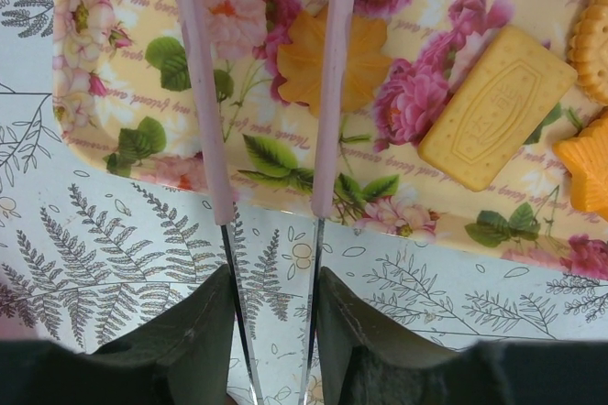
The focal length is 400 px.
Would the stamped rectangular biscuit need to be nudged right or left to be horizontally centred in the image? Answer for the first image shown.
Left

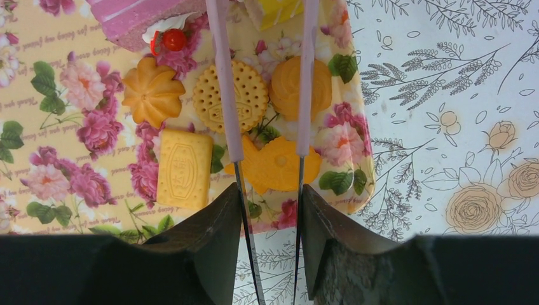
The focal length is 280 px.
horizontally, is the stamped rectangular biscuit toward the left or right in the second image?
Left

